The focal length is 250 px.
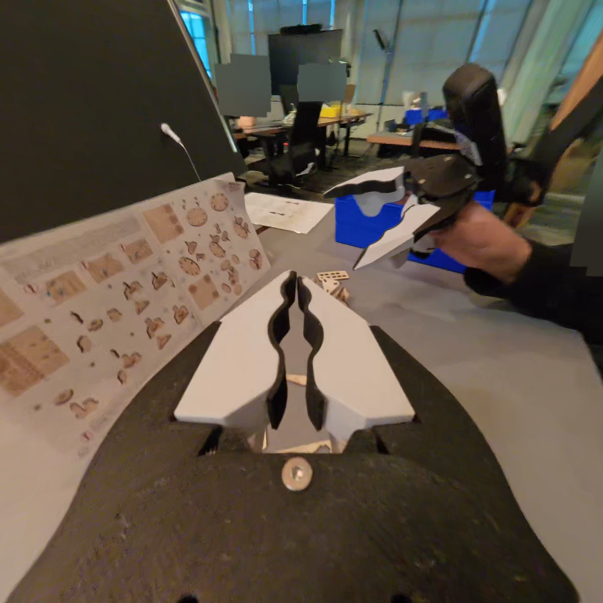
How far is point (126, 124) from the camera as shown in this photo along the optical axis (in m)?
0.288

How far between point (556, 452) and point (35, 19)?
61.8 cm

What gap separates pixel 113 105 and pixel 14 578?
414 mm

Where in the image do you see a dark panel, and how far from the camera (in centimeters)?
(98, 98), 26.6 centimeters

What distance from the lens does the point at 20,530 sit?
186 mm

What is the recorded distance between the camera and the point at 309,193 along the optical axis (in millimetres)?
3052

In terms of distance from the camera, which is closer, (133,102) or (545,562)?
(545,562)

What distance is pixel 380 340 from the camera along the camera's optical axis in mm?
89

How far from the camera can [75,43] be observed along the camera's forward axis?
252 millimetres

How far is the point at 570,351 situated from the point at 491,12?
7207 millimetres

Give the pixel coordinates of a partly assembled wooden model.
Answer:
(337, 292)

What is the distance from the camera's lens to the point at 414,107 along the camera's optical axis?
2.087 m

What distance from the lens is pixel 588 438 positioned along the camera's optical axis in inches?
9.65

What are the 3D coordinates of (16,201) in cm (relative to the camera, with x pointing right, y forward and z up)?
(-24.0, 21.3, 8.4)

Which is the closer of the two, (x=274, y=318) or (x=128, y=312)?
(x=274, y=318)

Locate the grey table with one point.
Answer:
(457, 359)

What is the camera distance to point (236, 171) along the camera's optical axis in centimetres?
43.0

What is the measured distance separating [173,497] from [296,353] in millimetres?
276

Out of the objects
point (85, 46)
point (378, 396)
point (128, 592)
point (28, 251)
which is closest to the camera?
point (128, 592)

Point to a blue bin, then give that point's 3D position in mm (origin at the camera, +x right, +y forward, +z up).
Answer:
(368, 225), at (133, 501, 151)

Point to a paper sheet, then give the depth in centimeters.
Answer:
(287, 212), 69.5 centimeters

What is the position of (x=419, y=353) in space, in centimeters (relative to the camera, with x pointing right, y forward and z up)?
(15.1, 32.3, -6.7)
